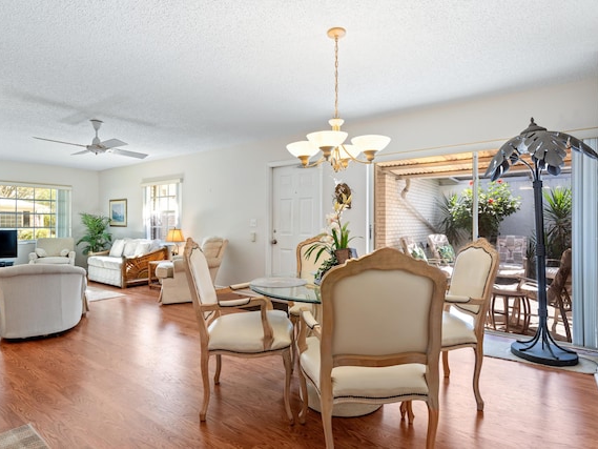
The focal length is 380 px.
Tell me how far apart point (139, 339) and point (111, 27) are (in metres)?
2.79

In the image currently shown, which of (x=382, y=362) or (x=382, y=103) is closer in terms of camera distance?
(x=382, y=362)

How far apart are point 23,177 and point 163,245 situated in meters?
3.45

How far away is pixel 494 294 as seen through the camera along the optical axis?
3965 mm

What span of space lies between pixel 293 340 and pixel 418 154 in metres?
2.87

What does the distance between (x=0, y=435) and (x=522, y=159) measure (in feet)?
13.9

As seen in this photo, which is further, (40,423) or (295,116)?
(295,116)

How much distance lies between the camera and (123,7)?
2.29m

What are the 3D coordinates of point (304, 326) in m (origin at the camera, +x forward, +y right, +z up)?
(2.04, 0.03, -0.54)

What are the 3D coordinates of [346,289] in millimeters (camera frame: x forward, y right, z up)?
(1597, 198, -272)

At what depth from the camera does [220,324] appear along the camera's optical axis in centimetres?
246

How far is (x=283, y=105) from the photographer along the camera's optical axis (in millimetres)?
4195

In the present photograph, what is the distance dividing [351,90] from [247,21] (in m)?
1.54

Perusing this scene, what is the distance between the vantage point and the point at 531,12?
239cm

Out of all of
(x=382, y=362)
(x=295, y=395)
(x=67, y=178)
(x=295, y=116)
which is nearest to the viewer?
(x=382, y=362)

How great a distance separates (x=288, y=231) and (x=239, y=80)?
2703 millimetres

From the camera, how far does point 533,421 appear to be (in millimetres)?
2238

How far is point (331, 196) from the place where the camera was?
516 cm

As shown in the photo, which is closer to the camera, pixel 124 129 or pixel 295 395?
pixel 295 395

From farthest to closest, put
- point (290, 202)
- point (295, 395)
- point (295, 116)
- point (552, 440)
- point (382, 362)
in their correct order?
point (290, 202), point (295, 116), point (295, 395), point (552, 440), point (382, 362)

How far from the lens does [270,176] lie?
19.3 ft

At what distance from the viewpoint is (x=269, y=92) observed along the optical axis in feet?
12.4

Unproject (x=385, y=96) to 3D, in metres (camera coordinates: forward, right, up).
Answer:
(3.89, 0.88, 1.30)
